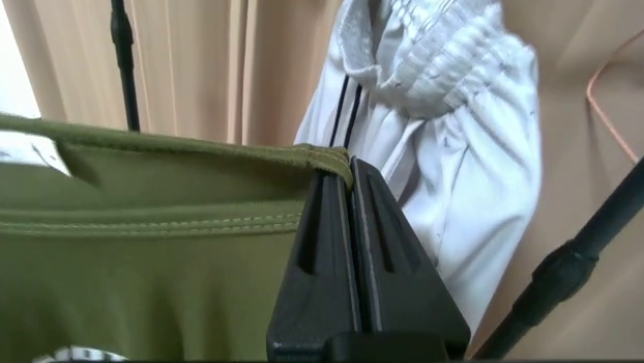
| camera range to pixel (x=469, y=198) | 18 centimeters. |
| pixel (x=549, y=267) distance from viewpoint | 29 centimeters. |
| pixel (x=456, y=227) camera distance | 18 centimeters. |
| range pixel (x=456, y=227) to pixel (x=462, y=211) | 1 centimeter. |
